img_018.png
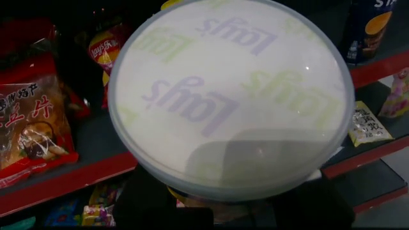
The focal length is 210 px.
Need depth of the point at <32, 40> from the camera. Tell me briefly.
Somewhere near 49.9 cm.

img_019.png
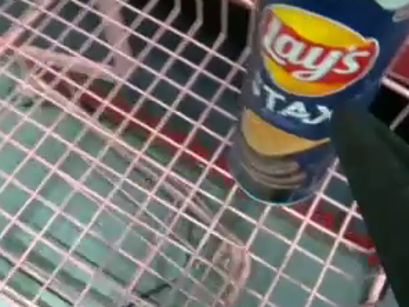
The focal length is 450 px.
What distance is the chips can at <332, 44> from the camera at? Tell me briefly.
Maybe 18.2 cm.

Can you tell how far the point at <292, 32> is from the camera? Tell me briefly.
I'd estimate 18.5 cm.

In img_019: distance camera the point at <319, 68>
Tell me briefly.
Roughly 19.5 cm from the viewpoint.

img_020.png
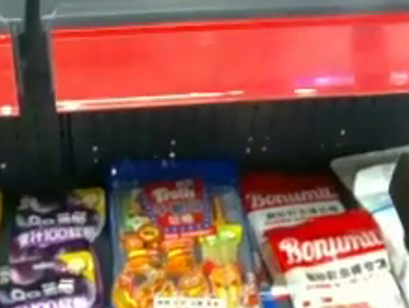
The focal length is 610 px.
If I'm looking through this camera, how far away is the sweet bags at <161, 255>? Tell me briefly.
65.0 cm, roughly.

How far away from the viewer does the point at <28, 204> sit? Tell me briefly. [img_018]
Around 41.5 cm.

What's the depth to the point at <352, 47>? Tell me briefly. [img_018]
42.4 cm.

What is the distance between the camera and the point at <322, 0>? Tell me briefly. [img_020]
The depth is 31.0 cm.

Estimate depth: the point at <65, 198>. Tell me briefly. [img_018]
The depth is 83.3 cm.

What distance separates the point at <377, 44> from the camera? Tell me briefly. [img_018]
It's roughly 40.9 cm from the lens.

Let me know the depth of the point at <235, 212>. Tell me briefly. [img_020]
It's roughly 70.9 cm from the lens.

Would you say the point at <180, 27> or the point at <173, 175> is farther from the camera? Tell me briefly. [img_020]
The point at <173, 175>, by depth.

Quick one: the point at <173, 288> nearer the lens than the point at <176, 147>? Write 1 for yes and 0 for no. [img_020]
1

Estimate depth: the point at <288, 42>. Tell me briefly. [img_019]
Roughly 19.1 cm from the viewpoint.

